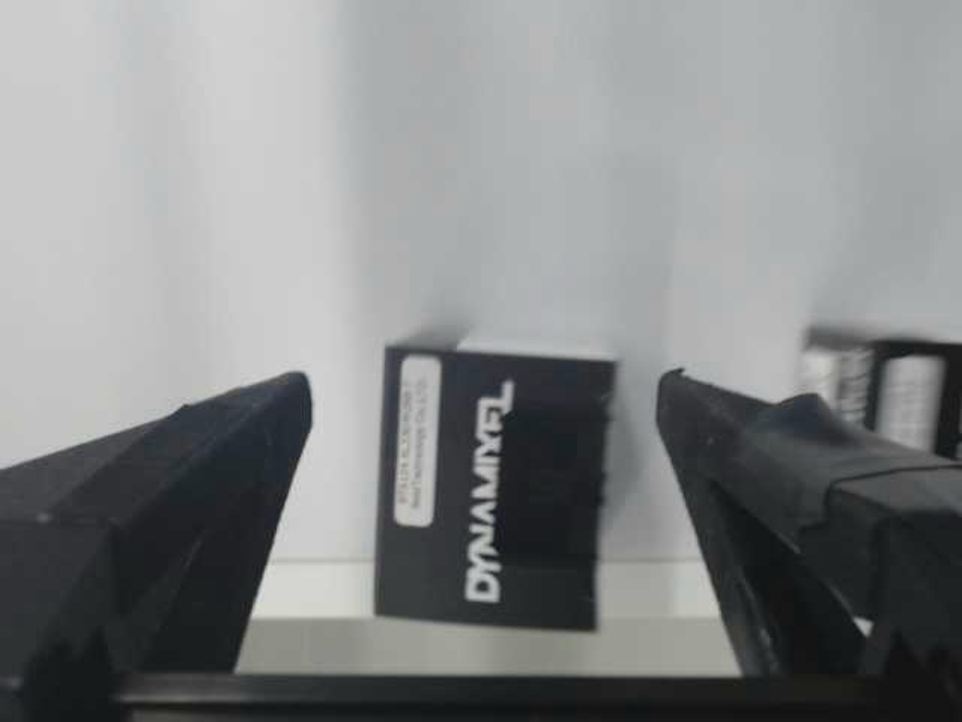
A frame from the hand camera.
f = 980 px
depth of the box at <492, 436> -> It's roughly 20.0 cm from the lens.
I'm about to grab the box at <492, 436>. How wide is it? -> It measures about 4.5 cm.
